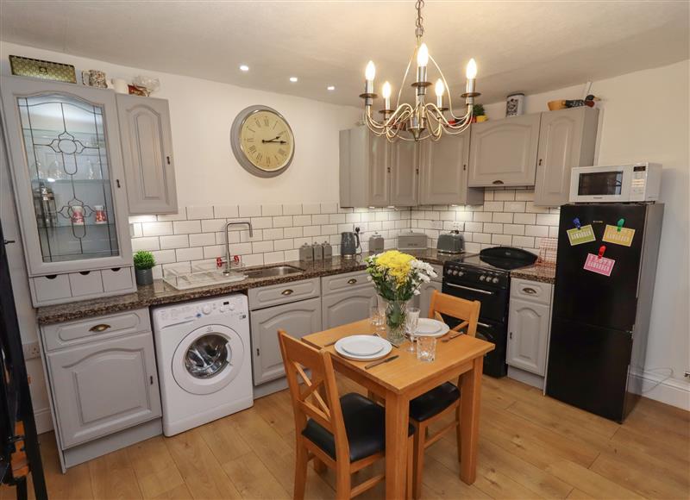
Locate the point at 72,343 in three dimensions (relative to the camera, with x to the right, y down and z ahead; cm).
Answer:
(-151, 52, 201)

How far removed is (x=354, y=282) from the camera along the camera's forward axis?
3.23 m

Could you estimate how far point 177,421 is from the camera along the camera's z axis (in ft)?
7.75

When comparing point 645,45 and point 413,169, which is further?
point 413,169

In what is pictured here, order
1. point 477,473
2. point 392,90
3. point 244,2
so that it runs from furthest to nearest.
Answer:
point 392,90
point 477,473
point 244,2

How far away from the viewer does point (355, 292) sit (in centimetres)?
325

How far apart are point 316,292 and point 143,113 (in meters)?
1.75

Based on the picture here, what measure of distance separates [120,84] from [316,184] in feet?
5.77

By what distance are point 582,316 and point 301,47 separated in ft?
8.45

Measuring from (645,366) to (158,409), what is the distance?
140 inches

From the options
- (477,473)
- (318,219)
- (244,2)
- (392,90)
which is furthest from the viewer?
(318,219)

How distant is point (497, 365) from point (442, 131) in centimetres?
229

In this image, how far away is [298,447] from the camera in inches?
67.8

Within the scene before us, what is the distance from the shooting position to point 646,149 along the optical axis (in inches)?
104

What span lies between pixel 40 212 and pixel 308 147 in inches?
83.1

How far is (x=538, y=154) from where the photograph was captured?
116 inches

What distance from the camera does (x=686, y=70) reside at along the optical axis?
2439mm

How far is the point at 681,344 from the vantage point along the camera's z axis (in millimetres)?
2637

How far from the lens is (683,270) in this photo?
2576mm

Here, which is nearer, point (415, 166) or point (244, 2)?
point (244, 2)

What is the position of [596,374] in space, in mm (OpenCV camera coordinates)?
(1743, 864, 2514)

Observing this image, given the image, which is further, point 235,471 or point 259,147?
point 259,147

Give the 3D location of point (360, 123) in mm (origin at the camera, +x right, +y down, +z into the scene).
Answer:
(149, -1248, 3580)
